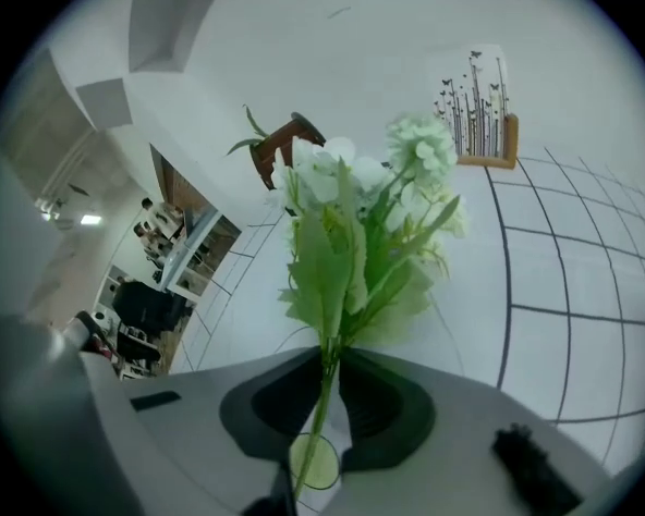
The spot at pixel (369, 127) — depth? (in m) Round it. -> 0.33
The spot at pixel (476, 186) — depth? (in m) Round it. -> 0.13
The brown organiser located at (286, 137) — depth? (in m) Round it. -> 0.24
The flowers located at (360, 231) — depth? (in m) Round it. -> 0.09
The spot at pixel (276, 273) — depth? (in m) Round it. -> 0.20
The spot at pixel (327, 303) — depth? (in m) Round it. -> 0.10
